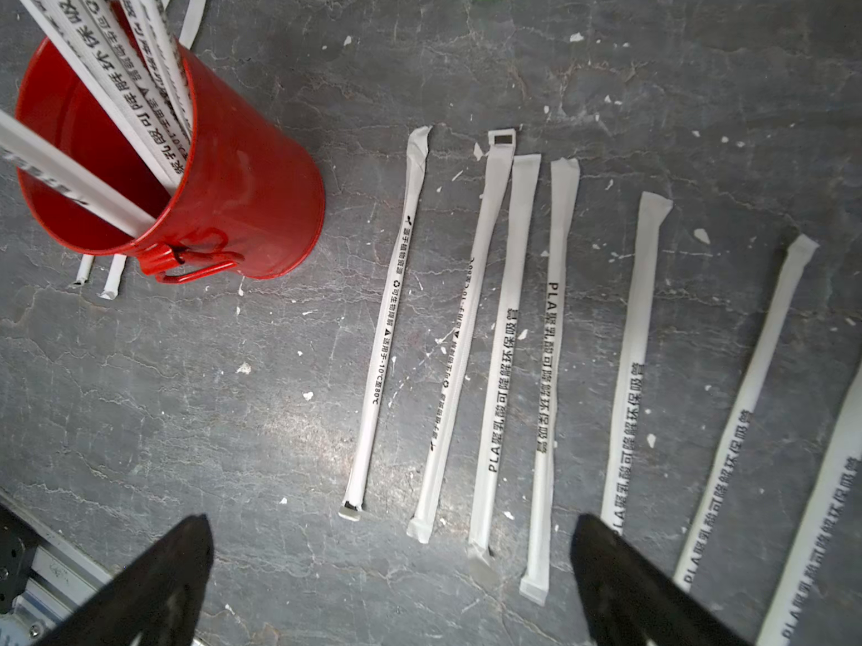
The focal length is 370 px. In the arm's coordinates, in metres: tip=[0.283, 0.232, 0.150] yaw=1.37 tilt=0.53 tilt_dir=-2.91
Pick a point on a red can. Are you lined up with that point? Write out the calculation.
Red can: at (240, 206)
Spot straight below the gripper: (451, 414)
Error right in the image ≈ -0.090 m
Error up in the image ≈ 0.099 m
Image right, in the arm's axes = (cos(yaw), sin(yaw)) = (cos(1.37), sin(1.37)) = (0.199, 0.980)
Image up, in the arm's axes = (-sin(yaw), cos(yaw)) = (-0.980, 0.199)
Move = error right × image right + error up × image up = -0.090 × (0.199, 0.980) + 0.099 × (-0.980, 0.199) = (-0.115, -0.068) m
Target = tip + move = (0.283, 0.232) + (-0.115, -0.068) = (0.168, 0.164) m
Length of the move = √((-0.115)² + (-0.068)²) = 0.134 m
Lined up (within 0.02 m)? 0.134 ≥ 0.02, so no
